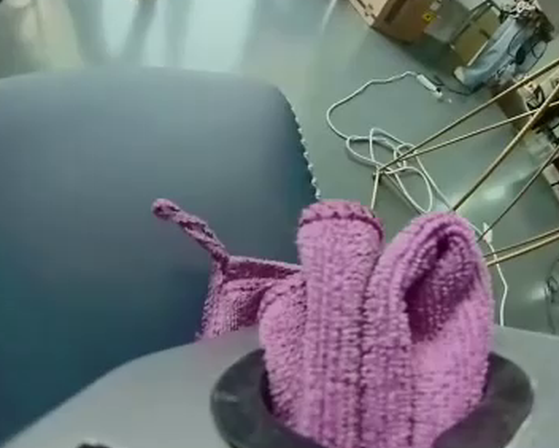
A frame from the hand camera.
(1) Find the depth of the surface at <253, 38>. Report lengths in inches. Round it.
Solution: 35 in
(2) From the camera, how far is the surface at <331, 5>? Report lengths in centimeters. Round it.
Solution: 127 cm
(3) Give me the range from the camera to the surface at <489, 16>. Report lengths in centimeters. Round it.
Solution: 131 cm
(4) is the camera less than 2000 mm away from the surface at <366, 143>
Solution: yes
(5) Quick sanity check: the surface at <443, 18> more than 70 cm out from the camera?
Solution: yes
